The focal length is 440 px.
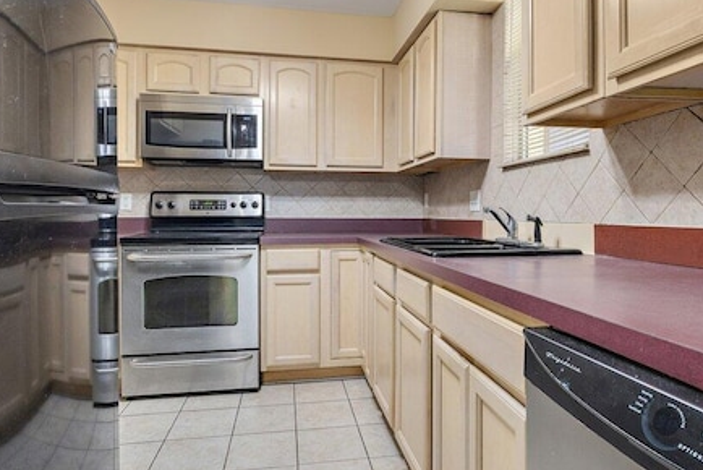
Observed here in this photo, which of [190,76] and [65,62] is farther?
[190,76]

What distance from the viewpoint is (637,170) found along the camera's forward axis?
1304 mm

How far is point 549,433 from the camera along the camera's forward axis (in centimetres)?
74

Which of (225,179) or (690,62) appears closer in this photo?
(690,62)

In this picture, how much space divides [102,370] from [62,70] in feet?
2.90

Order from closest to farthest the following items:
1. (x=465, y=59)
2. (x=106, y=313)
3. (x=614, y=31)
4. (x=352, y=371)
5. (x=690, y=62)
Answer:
(x=690, y=62) < (x=614, y=31) < (x=106, y=313) < (x=465, y=59) < (x=352, y=371)

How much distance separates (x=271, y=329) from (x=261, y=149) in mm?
1123

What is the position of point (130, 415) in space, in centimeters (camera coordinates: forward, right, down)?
(232, -111, 91)

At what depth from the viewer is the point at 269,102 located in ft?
9.56

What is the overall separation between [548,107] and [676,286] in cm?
62

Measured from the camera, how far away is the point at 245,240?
2535mm

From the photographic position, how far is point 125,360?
97.9 inches

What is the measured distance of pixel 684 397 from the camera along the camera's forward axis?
18.8 inches

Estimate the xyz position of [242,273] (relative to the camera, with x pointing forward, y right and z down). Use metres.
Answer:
(2.54, -0.61, 0.21)

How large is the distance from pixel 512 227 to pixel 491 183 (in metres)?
0.41

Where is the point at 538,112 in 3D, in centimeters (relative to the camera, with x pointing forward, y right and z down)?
(132, 57, -38)

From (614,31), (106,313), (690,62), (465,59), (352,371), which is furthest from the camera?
(352,371)

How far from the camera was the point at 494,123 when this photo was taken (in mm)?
2205

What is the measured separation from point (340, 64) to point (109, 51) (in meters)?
1.82

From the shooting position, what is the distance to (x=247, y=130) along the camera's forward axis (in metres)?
2.81

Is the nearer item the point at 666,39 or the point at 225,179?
the point at 666,39

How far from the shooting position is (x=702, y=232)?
3.57ft

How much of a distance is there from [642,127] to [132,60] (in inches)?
110
